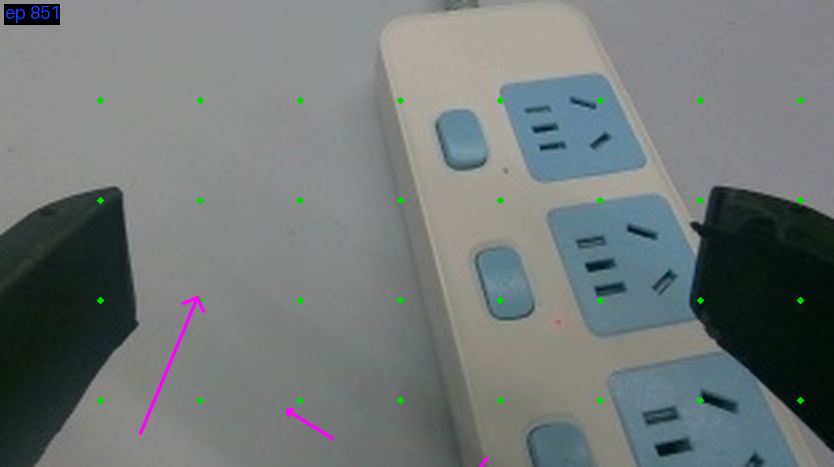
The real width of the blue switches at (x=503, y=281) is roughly 0.011 m.
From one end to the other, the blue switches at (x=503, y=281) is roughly 0.017 m.
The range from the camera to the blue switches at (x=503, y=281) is 0.142 m.
